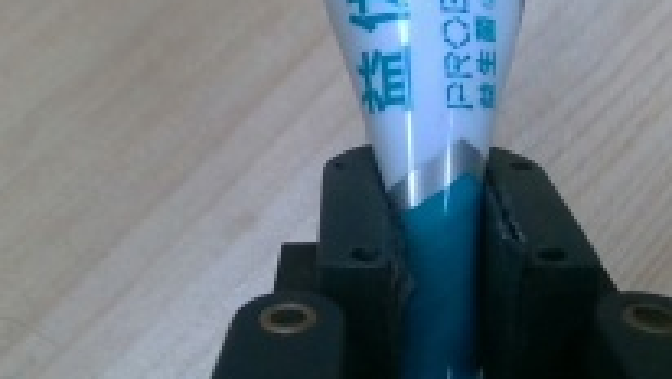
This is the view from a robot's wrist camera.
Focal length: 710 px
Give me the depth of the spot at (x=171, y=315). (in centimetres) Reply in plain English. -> The depth of the spot at (x=171, y=315) is 18.1 centimetres.
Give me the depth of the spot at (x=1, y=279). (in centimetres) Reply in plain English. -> The depth of the spot at (x=1, y=279) is 18.8 centimetres.
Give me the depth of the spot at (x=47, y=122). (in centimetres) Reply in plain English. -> The depth of the spot at (x=47, y=122) is 19.3 centimetres.
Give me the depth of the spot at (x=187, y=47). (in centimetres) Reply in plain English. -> The depth of the spot at (x=187, y=47) is 19.2 centimetres.
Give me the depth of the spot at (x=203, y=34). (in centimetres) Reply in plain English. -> The depth of the spot at (x=203, y=34) is 19.3 centimetres.
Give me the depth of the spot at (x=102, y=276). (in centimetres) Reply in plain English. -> The depth of the spot at (x=102, y=276) is 18.5 centimetres.
